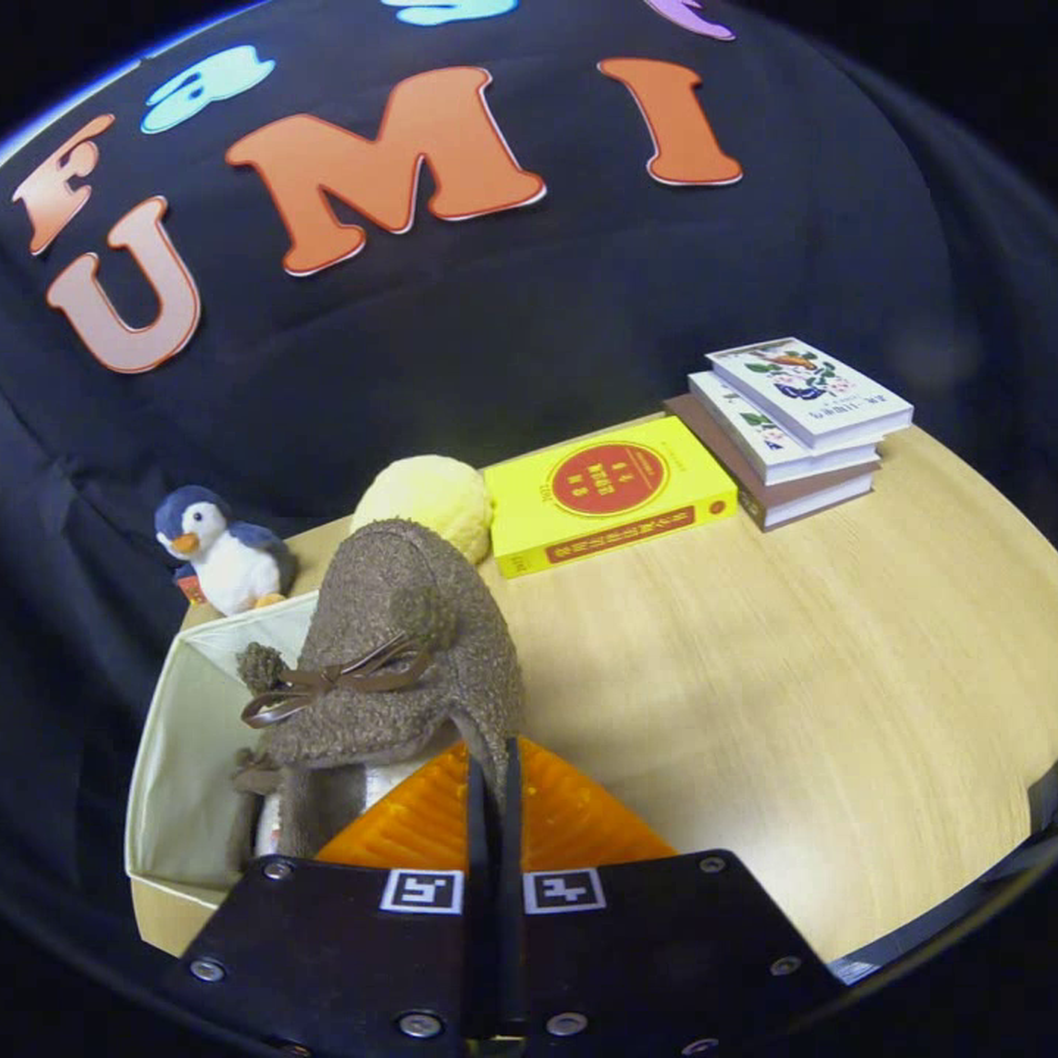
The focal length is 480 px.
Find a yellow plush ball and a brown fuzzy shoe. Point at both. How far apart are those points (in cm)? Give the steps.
Yellow plush ball: at (425, 500), depth ≈ 49.0 cm
Brown fuzzy shoe: at (410, 647), depth ≈ 15.1 cm
Gap across the image ≈ 10.3 cm
Depth gap = 49.0 - 15.1 = 33.9 cm
Distance = sqrt(gap across the image^2 + depth gap^2) = sqrt(10.3^2 + 33.9^2) = 35.4 cm
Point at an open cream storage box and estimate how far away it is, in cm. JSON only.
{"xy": [182, 735], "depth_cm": 30.8}
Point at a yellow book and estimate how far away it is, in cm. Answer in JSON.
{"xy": [609, 492], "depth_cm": 52.1}
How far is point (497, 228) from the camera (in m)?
0.509
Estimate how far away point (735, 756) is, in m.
0.298
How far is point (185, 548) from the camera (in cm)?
52.2
